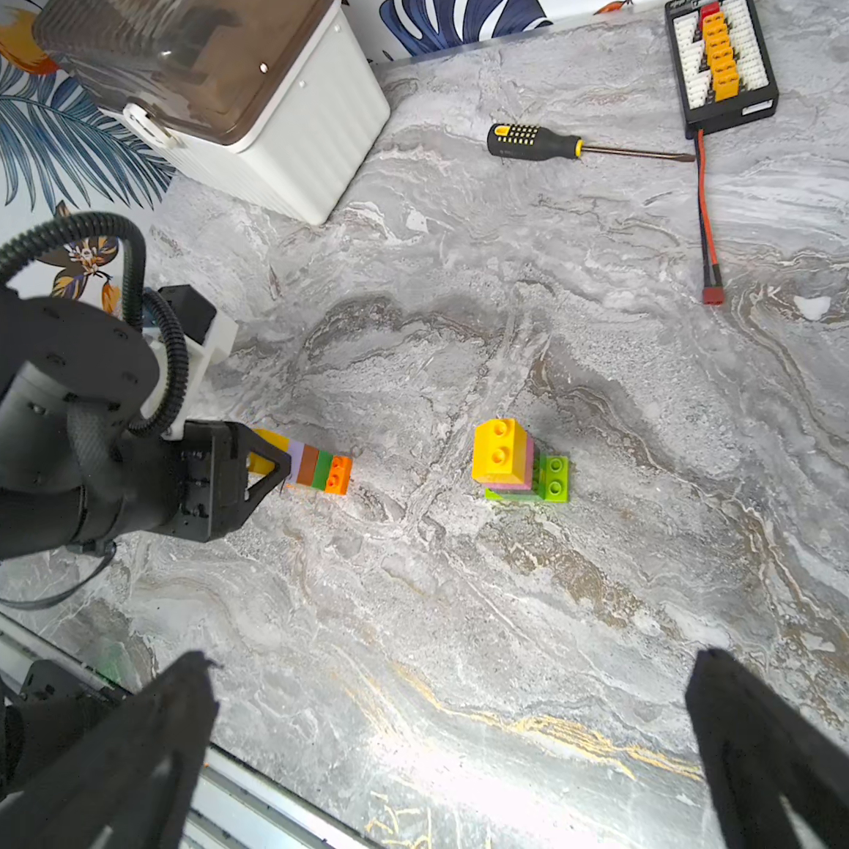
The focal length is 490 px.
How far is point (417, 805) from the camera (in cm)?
33.8
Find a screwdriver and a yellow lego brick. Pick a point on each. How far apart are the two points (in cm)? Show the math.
Screwdriver: pixel (516, 142), depth ≈ 47.7 cm
Yellow lego brick: pixel (502, 438), depth ≈ 29.8 cm
Offset in the image plane ≈ 25.6 cm
Depth offset = 47.7 − 29.8 = 17.9 cm
Total distance = √(offset in the image plane² + depth offset²) = √(25.6² + 17.9²) = 31.2 cm
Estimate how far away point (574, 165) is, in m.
0.471
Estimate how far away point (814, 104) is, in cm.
40.1
